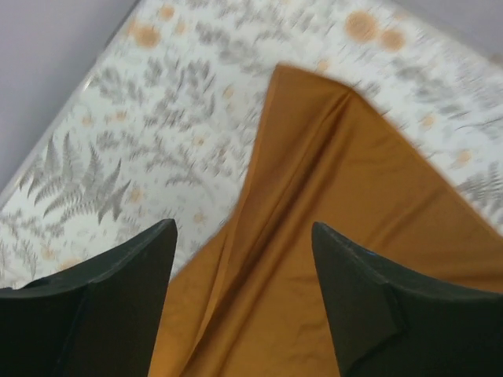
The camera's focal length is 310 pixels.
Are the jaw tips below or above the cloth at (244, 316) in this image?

The jaw tips appear above the cloth at (244, 316) in the image.

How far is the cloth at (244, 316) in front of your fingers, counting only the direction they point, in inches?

Roughly 1.2 in ahead of the tips.

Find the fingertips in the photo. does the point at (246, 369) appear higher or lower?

The point at (246, 369) is lower in the photo.

